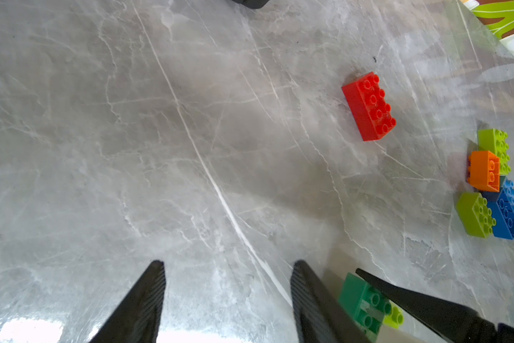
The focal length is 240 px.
Input: Gripper needs to face the red brick. What's the shift across and up/down? Reply in plain English.
Output: Jog 15 cm right and 0 cm up.
Input: If the gripper moves 40 cm in the direction it points, is it still short of the red brick, or not? Write 1 for yes and 0 for no.
Output: 0
